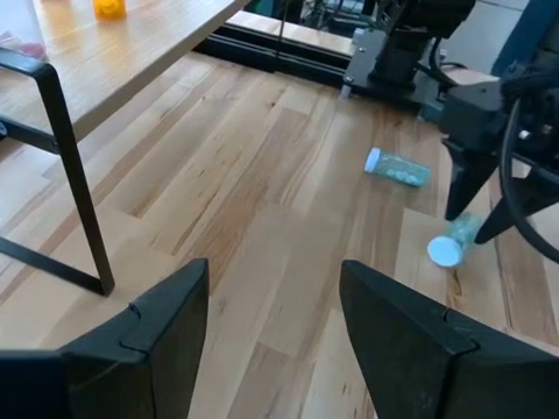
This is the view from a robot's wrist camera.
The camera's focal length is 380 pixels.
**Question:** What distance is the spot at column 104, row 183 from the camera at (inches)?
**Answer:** Somewhere near 13.8 in.

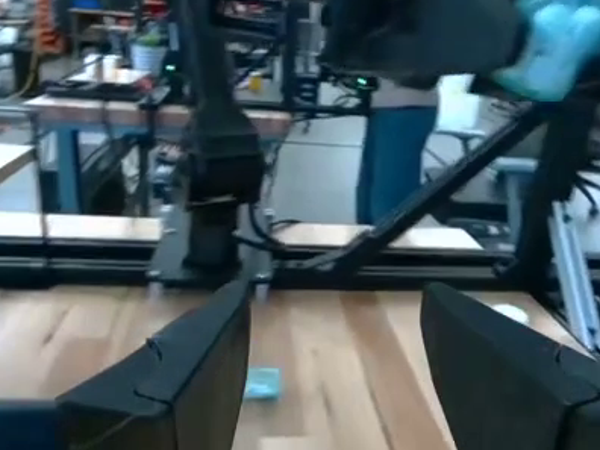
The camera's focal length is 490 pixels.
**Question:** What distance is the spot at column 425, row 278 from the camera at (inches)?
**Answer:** Somewhere near 21.6 in.

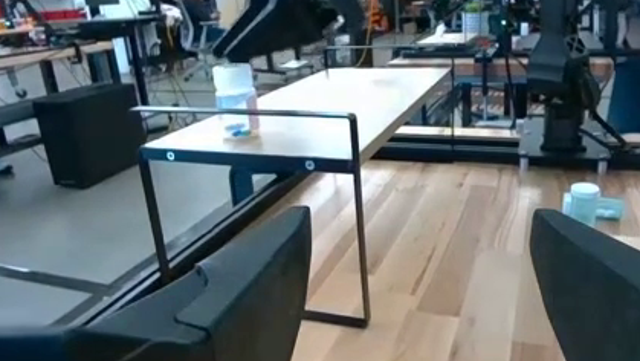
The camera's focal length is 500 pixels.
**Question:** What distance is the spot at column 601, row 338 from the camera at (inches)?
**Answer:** Somewhere near 3.0 in.

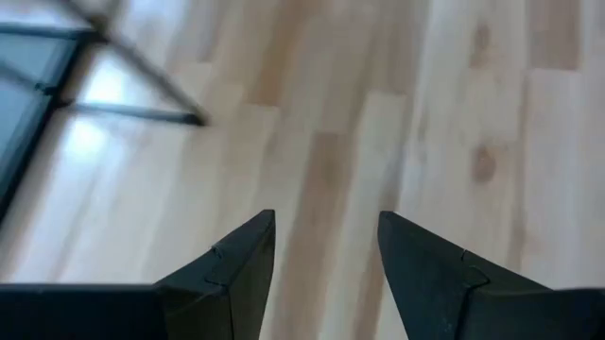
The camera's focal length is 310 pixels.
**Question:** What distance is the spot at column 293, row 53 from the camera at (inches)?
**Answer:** Somewhere near 13.3 in.

